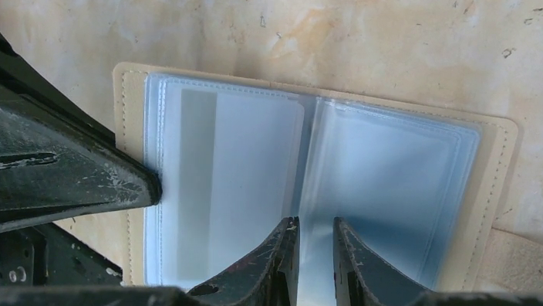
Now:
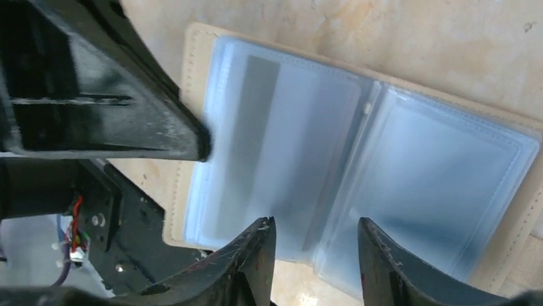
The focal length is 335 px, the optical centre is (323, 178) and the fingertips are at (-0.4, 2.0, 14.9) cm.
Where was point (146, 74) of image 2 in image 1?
[70, 126]
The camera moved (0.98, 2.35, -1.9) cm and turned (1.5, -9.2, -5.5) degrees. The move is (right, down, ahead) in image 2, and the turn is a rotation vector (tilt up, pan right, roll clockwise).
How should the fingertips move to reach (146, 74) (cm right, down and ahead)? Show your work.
In image 1: (70, 126)
Lens distortion: small
With the camera's turn undone = (70, 126) rotated by (-1.5, 9.2, 5.5) degrees = (152, 120)
Parallax in y = 120 - 74 = 46 px
Pixels from centre = 120 - 178 = -58 px
Depth = (focal length * move down - pixels from centre * move ahead) / parallax = (335 * 2.35 - (-58) * (-1.9)) / 46 = (787.25 - 110.2) / 46 = 677.05 / 46 = 14.7 cm
Right of the camera = (x - centre x) * depth / focal length = (146 - 323) * 14.7 / 335 = -7.8 cm
Down from the camera = (y - centre y) * depth / focal length = (74 - 178) * 14.7 / 335 = -4.6 cm
From the fingertips = (right, down, depth) - fingertips = (-7.8, -4.6, 14.7) - (-0.4, 2.0, 14.9) = (-7.4, -6.6, -0.2) cm
Between the fingers? no
